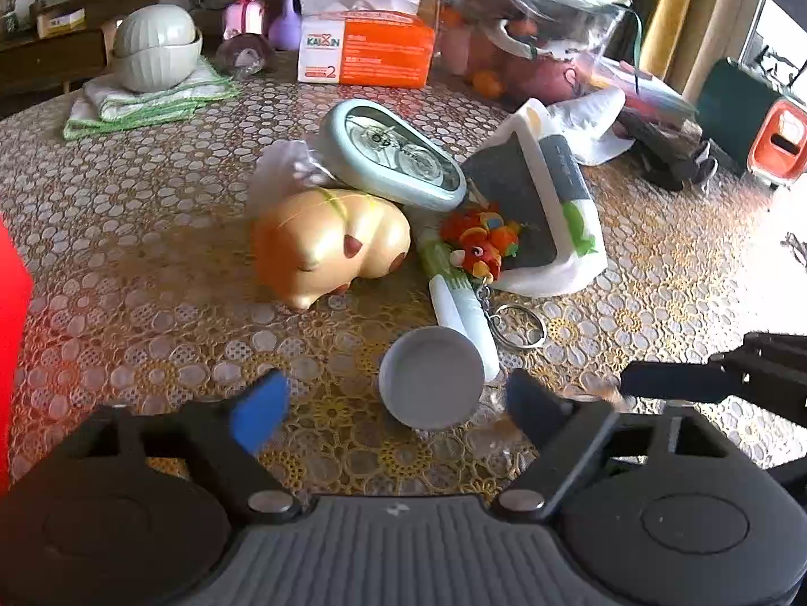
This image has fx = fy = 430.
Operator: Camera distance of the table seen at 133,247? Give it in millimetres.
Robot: 204mm.
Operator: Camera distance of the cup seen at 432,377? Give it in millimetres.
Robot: 152mm.
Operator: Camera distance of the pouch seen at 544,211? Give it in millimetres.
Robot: 206mm.
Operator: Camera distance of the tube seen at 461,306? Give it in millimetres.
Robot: 184mm.
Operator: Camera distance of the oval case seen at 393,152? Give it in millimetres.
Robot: 202mm.
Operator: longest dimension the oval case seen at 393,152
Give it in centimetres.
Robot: 7.7cm.
